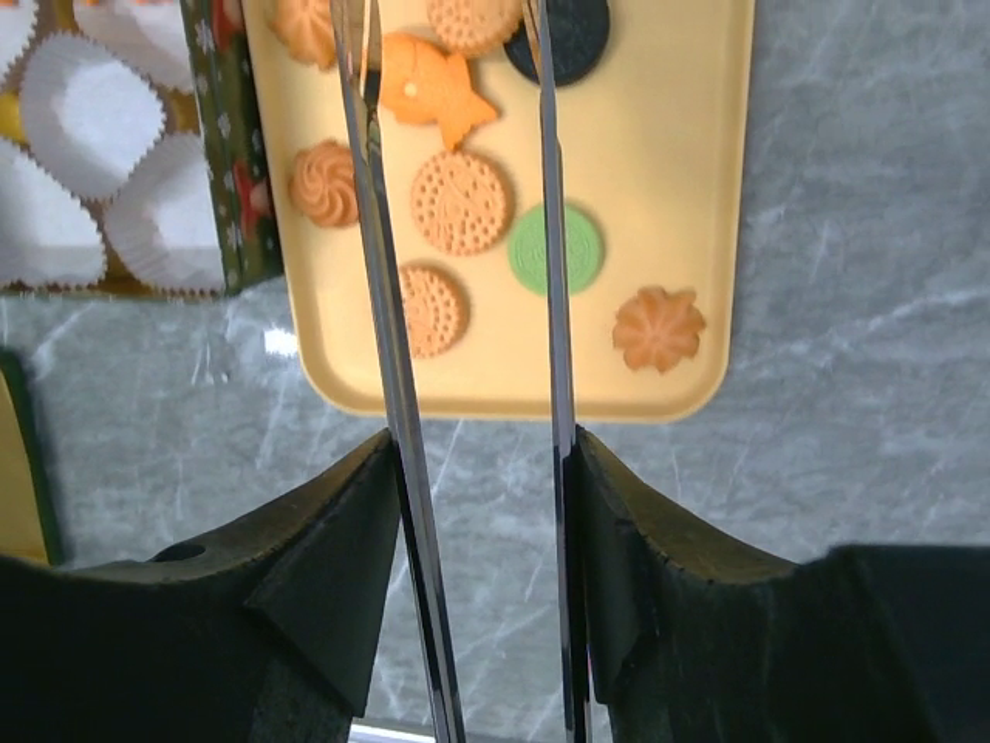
Quick one: fingertip distance to the tray at pixel [681, 186]? Answer in cm. 18.4 cm
Hey, is the hand aimed at the cookies at pixel [460, 203] to within about 2 cm? Yes or no? no
